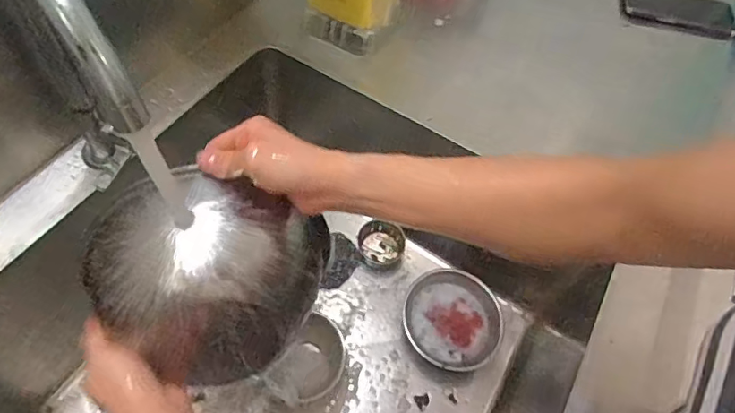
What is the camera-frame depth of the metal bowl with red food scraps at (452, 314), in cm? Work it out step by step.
Opposite edges: (452, 269), (452, 372)
True span across the view ≈ 15.0 cm
Apparent span = 372 − 269 = 103 px
Focal length ≈ 500 px
Depth = focal length × true span / apparent span = 500 × 15.0 / 103 = 72.8 cm
